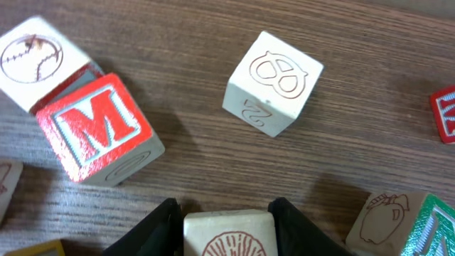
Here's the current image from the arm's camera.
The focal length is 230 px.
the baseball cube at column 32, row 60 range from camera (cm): 9
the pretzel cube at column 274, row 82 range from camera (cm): 9
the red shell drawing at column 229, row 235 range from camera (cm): 7
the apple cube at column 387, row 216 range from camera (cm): 9
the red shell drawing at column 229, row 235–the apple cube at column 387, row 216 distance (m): 0.07
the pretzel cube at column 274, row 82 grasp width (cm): 3
